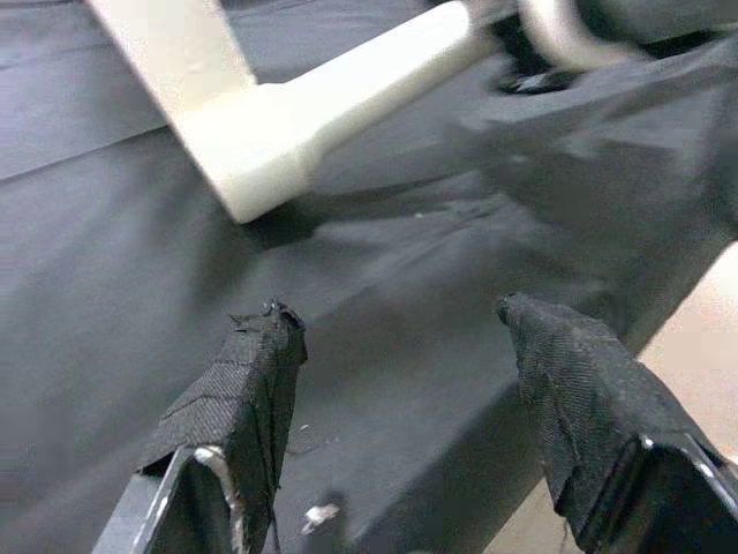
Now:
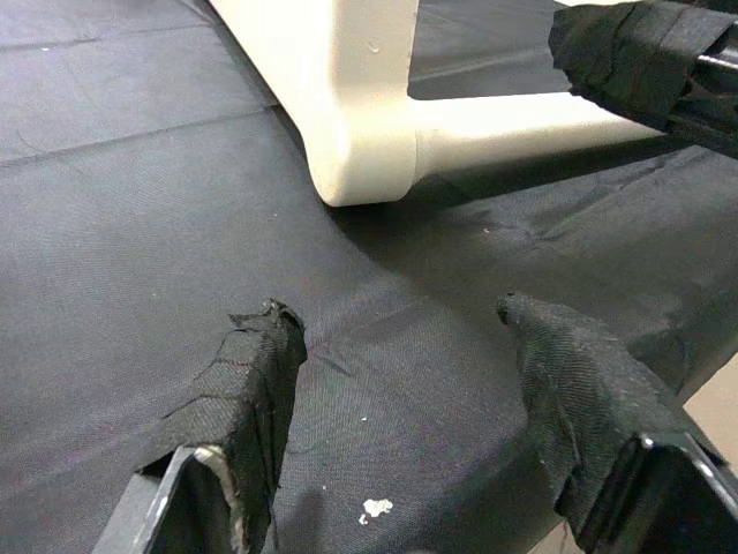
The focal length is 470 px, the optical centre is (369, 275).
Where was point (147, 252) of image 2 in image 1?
[65, 285]
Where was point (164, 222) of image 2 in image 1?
[82, 251]
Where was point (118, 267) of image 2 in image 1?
[34, 305]
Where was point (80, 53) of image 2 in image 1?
out of view
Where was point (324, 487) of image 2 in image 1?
hidden
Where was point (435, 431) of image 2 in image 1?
[377, 426]
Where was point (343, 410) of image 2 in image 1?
hidden
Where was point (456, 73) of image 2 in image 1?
hidden
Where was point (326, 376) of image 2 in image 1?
hidden
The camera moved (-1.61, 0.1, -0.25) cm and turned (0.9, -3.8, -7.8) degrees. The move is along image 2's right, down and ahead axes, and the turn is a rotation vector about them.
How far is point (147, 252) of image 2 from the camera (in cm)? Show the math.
In image 1: (65, 285)
Lens distortion: small
Corrected for the turn = (65, 285) rotated by (-0.9, 3.8, 7.8) degrees = (108, 254)
Shift in x = 108 - 147 = -39 px
Pixels from centre = 108 - 369 = -261 px
Depth = (focal length × move right - pixels from centre × move ahead) / shift = (470 × (-1.61) - (-261) × (-0.25)) / (-39) = (-756.7 - 65.25) / (-39) = -821.95 / (-39) = 21.1 cm
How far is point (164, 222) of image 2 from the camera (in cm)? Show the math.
In image 1: (82, 251)
Lens distortion: small
Corrected for the turn = (82, 251) rotated by (-0.9, 3.8, 7.8) degrees = (129, 224)
Shift in x = 129 - 164 = -35 px
Pixels from centre = 129 - 369 = -240 px
Depth = (focal length × move right - pixels from centre × move ahead) / shift = (470 × (-1.61) - (-240) × (-0.25)) / (-35) = (-756.7 - 60) / (-35) = -816.7 / (-35) = 23.3 cm
